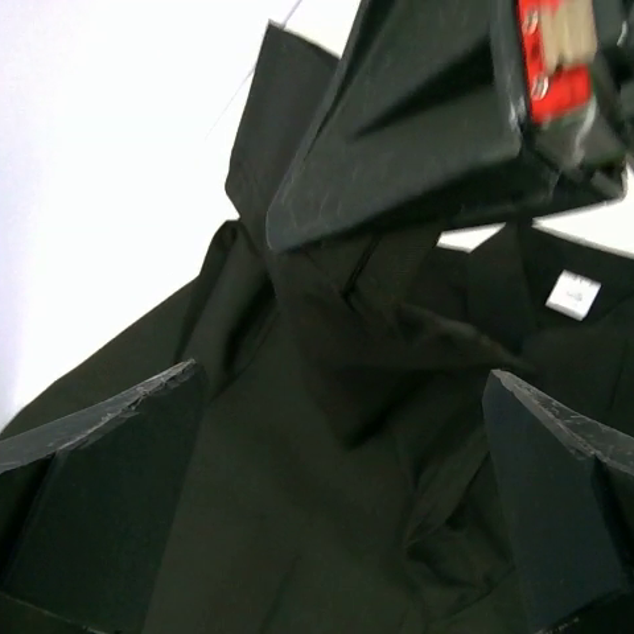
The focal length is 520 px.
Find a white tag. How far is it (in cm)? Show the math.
Position in the image: (572, 296)
Endpoints: (554, 285), (592, 304)
Apparent size = √((592 − 554)² + (304 − 285)²) = 42 px
Real size ≈ 3.3 cm
Distance from the camera = focal length × real size ÷ apparent size = 520 × 3.3 ÷ 42 = 40.9 cm
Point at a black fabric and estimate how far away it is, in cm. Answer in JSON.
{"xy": [341, 509], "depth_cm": 40.3}
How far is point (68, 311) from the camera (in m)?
0.528
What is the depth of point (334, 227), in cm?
12.5
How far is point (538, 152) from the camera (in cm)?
8.3
